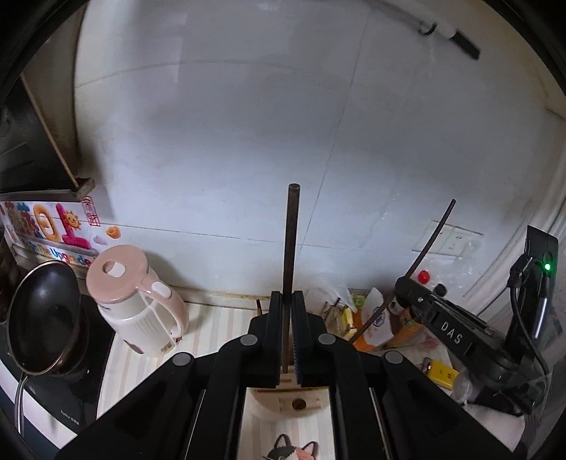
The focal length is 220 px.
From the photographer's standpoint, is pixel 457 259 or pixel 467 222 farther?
pixel 457 259

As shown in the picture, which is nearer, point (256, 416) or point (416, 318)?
point (256, 416)

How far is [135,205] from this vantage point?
33.7cm

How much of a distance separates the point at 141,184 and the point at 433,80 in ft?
1.694

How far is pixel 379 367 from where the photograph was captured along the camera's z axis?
0.064 metres

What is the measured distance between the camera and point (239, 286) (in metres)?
0.510

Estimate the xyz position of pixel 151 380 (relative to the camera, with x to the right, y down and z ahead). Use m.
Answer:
(-0.043, 0.045, 0.049)

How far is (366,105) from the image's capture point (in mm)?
253

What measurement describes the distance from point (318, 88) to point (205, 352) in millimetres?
555

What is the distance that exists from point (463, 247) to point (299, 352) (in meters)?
0.629

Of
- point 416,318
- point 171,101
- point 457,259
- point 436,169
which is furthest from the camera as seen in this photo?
point 457,259

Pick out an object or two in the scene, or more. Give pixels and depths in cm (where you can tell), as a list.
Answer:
- dark chopstick [290, 247]
- frying pan [42, 318]
- striped counter [212, 329]: 48.5 cm
- pink kettle [136, 301]: 28.3 cm

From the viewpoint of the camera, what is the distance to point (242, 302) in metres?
0.537

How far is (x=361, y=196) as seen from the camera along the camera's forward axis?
358 millimetres

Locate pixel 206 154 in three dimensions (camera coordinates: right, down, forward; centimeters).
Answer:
(-11.9, -12.9, 29.4)

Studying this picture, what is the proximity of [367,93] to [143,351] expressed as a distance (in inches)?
24.98

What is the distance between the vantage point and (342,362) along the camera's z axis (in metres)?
0.063

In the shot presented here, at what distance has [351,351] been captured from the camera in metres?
0.069
